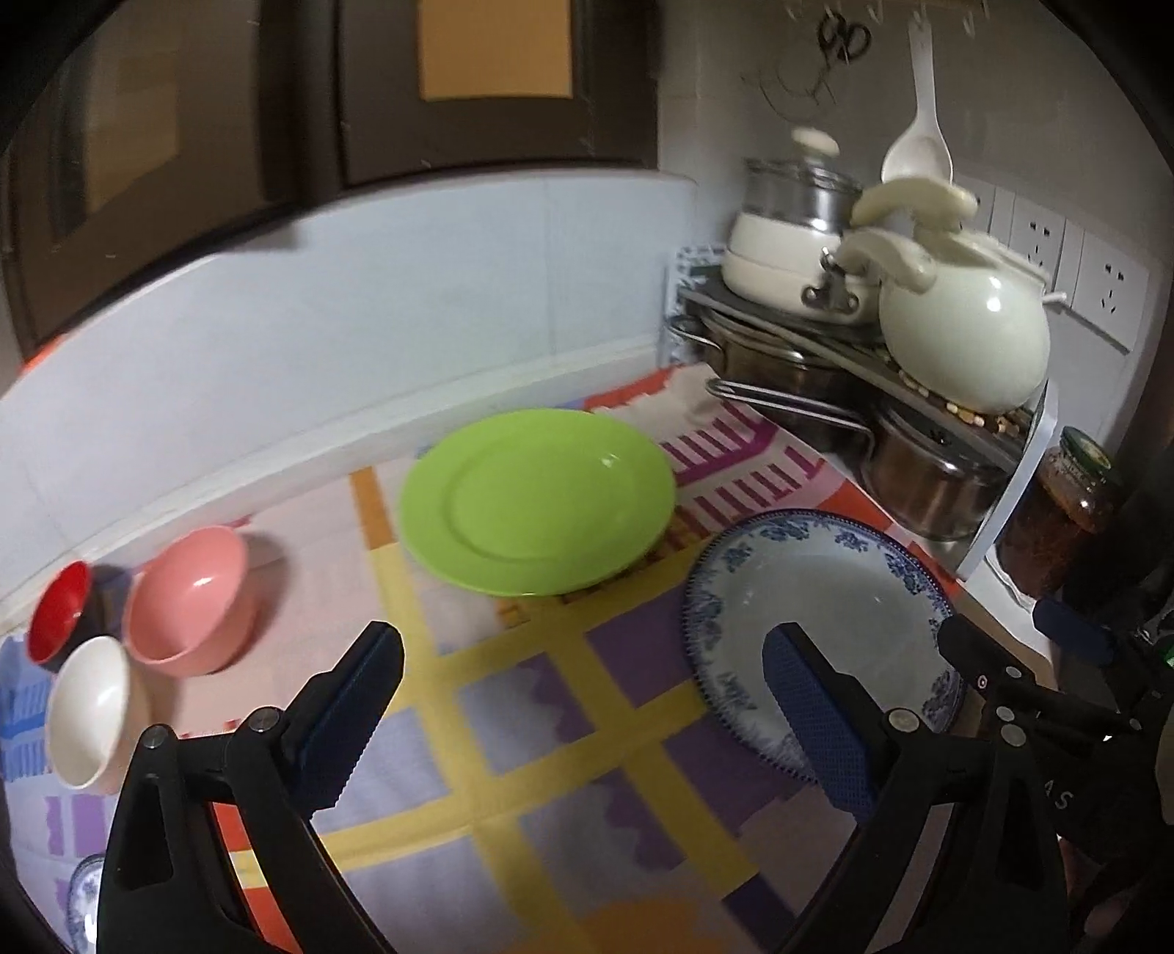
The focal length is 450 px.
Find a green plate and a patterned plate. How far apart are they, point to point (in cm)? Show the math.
Green plate: pixel (536, 500), depth ≈ 35.6 cm
Patterned plate: pixel (822, 610), depth ≈ 26.9 cm
Gap in the image plane ≈ 21.3 cm
Depth gap = 35.6 − 26.9 = 8.7 cm
Distance = √(gap in the image plane² + depth gap²) = √(21.3² + 8.7²) = 23.0 cm
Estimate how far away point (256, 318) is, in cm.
26.8
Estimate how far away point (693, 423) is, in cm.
44.6
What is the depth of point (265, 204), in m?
0.197
